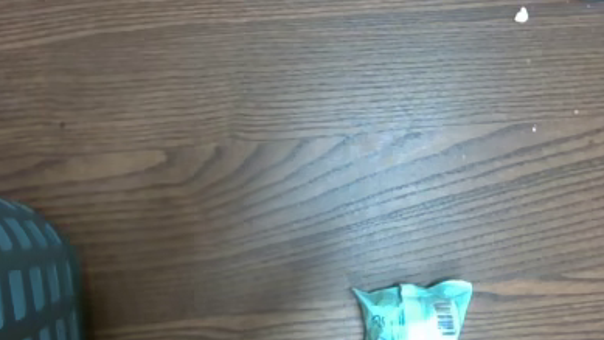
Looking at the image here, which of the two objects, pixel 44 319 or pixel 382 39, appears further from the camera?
pixel 382 39

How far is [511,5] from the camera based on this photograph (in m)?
0.388

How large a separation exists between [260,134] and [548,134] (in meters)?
0.223

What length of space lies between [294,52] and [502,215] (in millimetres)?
200

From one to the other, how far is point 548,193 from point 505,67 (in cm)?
10.3

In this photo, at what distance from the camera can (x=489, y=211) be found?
0.375 meters

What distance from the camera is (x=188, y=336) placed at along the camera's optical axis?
1.198ft

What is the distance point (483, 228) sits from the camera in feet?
1.226

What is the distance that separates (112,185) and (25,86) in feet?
0.305

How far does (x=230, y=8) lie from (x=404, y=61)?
135 mm

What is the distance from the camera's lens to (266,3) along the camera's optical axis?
1.266 feet

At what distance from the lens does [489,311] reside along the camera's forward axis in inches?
14.51

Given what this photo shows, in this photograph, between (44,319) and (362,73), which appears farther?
(362,73)

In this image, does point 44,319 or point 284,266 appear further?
point 284,266

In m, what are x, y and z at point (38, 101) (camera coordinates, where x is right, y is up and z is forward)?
(-0.187, 0.048, 0.378)

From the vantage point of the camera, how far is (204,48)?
38.3 centimetres

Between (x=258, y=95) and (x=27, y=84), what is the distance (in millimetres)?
163

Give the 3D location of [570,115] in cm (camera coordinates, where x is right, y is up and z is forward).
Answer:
(21.1, 4.3, 38.2)

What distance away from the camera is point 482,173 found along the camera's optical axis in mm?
377

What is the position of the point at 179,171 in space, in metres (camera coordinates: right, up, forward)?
(-0.088, -0.002, 0.375)

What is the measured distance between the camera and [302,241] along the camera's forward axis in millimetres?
372
